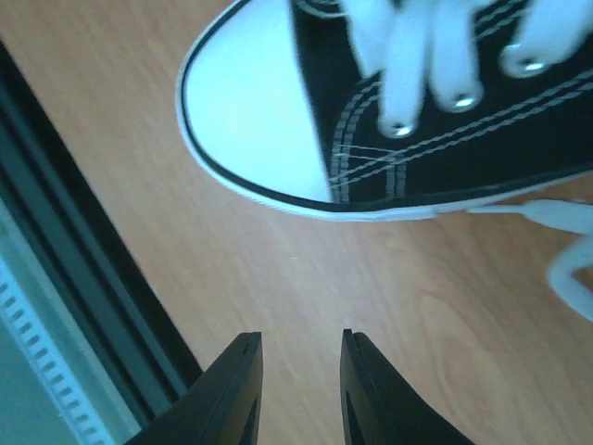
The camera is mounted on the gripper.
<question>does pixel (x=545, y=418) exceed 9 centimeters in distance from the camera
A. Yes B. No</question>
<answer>A</answer>
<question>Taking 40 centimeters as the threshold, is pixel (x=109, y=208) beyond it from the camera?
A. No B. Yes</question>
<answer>A</answer>
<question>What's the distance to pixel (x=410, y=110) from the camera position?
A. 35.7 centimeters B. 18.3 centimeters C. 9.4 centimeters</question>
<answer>C</answer>
